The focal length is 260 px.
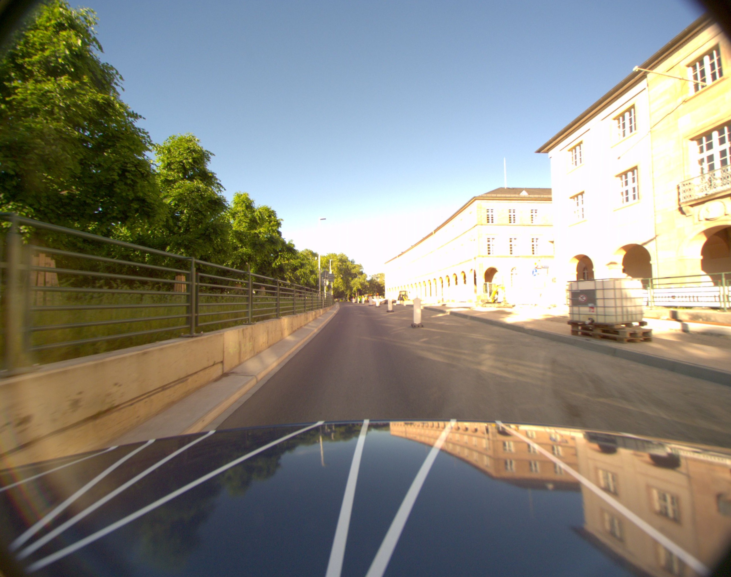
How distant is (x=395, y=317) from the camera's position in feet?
49.7

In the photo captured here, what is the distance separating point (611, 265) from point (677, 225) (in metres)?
3.78

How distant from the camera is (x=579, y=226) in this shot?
60.5 feet

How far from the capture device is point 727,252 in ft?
42.9

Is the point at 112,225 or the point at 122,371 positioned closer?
the point at 122,371

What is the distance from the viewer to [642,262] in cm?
1700

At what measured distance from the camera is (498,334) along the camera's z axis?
8.84m

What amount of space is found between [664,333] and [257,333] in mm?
13007

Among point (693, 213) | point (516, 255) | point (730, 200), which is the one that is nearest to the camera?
point (730, 200)

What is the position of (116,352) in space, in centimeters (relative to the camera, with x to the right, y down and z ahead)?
(-268, 65, 275)

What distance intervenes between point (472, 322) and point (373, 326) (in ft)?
15.7

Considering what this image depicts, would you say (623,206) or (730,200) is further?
(623,206)

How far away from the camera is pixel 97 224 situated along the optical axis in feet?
28.7

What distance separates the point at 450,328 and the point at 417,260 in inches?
2031

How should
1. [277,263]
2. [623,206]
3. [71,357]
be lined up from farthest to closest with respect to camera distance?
[277,263]
[623,206]
[71,357]

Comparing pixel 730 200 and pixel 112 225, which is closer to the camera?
pixel 112 225

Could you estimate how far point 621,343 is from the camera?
571 centimetres

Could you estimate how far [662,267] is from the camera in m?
13.4

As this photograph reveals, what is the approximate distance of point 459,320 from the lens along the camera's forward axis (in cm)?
1278

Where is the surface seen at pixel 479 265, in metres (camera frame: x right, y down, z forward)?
(14.36, -3.33, 32.63)

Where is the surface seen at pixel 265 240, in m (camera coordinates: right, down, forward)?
(-8.03, -4.06, 20.40)

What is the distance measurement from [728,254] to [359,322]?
19152 millimetres

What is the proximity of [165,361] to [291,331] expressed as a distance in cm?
564
